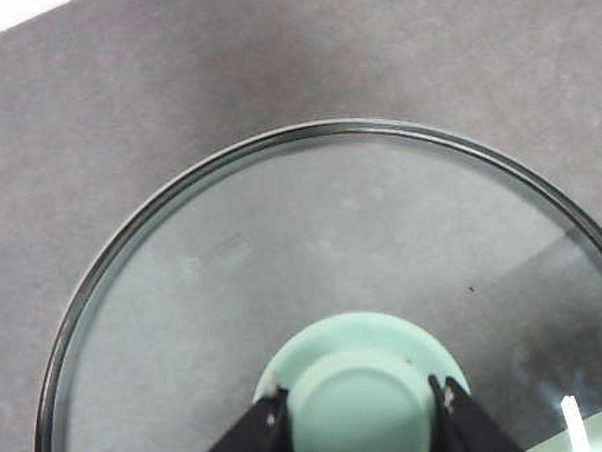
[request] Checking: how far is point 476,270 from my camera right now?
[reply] 0.345 m
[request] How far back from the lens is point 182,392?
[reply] 0.348 m
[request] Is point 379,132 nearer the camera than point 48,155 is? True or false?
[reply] true
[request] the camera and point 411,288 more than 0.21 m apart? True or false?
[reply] true
